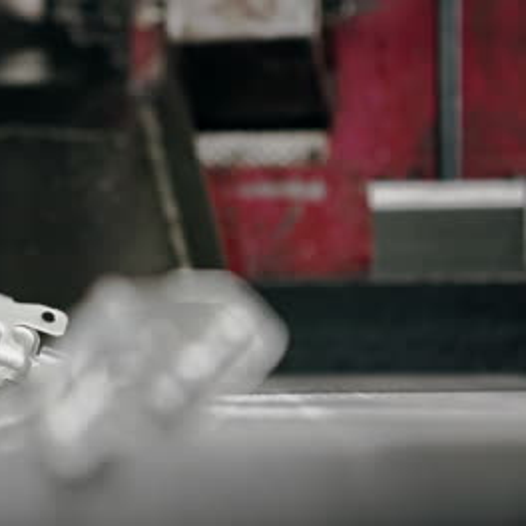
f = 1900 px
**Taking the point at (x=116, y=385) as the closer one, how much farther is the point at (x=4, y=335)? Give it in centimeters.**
19.1 cm

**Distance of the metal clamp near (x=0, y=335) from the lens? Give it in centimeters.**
78.5 cm

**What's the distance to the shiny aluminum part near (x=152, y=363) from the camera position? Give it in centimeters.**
59.3 cm

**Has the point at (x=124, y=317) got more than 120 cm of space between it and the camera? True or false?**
False

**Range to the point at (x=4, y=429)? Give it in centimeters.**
64.4 cm

